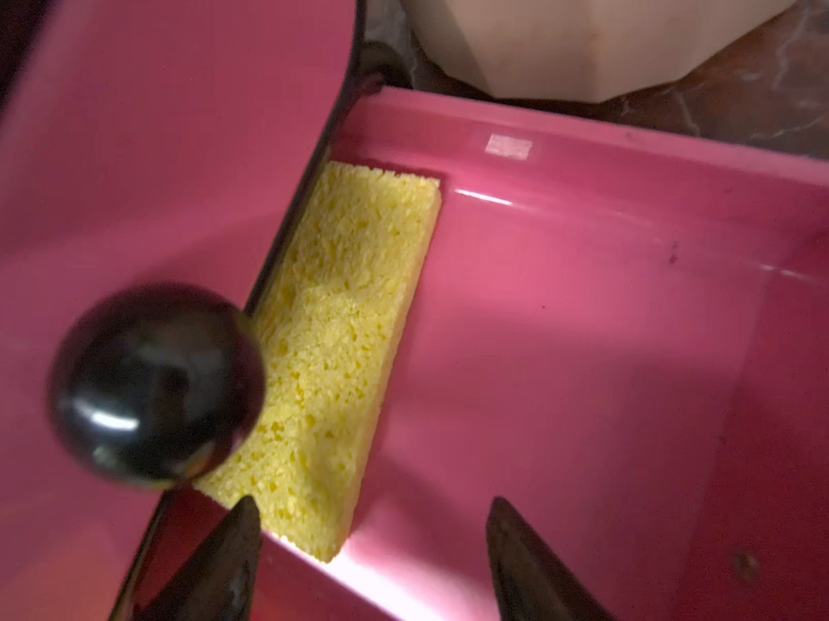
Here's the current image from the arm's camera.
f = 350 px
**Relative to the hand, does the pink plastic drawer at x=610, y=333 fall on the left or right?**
right

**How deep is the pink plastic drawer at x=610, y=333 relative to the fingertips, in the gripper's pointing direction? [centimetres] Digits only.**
3.3

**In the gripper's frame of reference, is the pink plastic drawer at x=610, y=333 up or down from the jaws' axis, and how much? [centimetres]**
up by 3.4

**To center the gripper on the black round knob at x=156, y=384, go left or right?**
left

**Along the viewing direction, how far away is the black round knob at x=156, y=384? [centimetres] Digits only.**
4.7

